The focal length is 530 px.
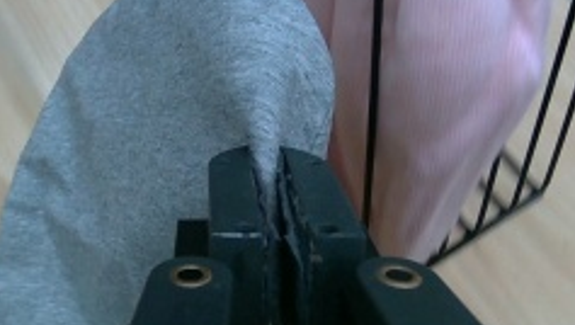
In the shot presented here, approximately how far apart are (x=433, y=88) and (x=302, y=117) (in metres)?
0.077

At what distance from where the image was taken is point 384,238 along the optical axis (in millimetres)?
240

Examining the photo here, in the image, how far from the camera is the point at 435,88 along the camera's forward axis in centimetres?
19.1

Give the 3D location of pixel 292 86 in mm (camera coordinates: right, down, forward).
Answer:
(1, -18, 125)

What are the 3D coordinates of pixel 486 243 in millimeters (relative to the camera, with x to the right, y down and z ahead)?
(118, 49, 336)

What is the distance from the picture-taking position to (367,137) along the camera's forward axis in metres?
0.216

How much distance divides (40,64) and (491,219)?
0.987 ft

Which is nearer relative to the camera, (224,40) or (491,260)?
(224,40)

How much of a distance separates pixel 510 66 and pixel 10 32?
0.297 meters

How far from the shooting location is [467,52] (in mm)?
184

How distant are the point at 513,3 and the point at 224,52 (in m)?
0.107

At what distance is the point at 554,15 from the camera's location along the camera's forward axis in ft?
1.504

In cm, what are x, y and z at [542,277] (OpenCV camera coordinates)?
(14.9, 6.9, 33.4)

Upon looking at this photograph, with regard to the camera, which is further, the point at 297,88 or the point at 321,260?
the point at 297,88

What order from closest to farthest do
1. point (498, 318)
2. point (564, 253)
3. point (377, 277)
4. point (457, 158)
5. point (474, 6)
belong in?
point (377, 277)
point (474, 6)
point (457, 158)
point (498, 318)
point (564, 253)

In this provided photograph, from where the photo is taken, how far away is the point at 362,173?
0.753ft

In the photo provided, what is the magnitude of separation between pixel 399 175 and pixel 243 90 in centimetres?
11.3

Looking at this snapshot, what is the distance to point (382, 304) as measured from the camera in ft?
0.223

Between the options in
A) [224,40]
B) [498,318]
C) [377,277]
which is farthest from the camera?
[498,318]

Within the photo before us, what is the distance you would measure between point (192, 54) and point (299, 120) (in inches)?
1.30

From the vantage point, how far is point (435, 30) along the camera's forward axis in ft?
0.596

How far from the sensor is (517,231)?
346 mm
